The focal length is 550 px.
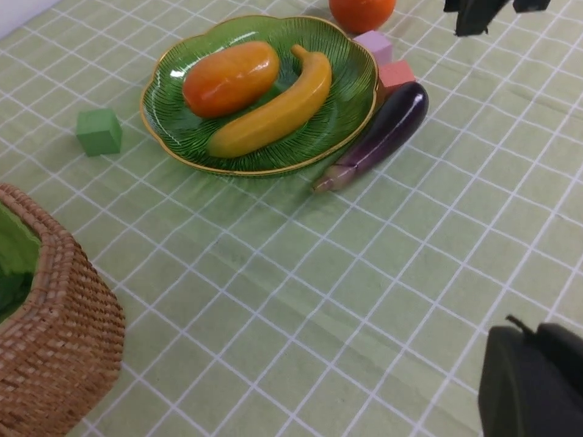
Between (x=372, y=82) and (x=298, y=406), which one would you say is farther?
(x=372, y=82)

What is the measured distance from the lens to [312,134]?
0.57 meters

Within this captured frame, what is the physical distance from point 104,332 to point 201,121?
0.27m

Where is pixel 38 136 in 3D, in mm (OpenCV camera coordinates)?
(-286, -93, 639)

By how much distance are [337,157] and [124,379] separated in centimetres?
28.4

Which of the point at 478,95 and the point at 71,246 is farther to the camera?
the point at 478,95

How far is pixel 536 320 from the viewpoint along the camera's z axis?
17.66 inches

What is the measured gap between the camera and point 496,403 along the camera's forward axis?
103 millimetres

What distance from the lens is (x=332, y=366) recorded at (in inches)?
17.12

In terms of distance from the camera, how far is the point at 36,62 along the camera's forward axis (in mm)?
734

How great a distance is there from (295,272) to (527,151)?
0.28 metres

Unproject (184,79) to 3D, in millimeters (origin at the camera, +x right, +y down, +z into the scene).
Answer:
(-111, -145, 583)

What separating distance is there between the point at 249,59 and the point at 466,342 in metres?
0.35

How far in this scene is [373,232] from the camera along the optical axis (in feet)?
1.70

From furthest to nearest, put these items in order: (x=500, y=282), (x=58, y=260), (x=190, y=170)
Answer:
(x=190, y=170)
(x=500, y=282)
(x=58, y=260)

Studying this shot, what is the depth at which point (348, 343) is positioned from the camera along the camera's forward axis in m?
0.45

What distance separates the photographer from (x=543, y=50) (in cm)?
65.8

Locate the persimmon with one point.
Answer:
(361, 7)
